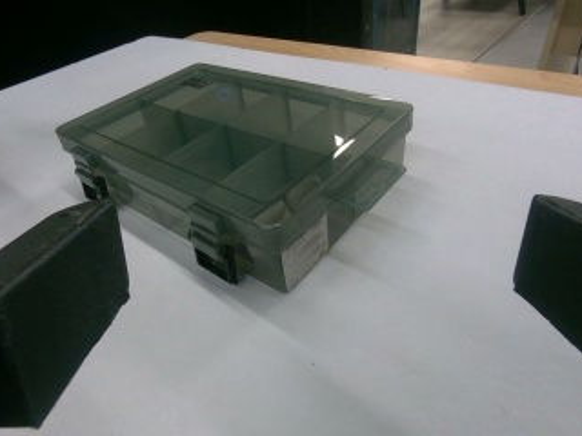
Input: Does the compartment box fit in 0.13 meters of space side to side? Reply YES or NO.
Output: NO
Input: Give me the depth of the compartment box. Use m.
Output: 0.245
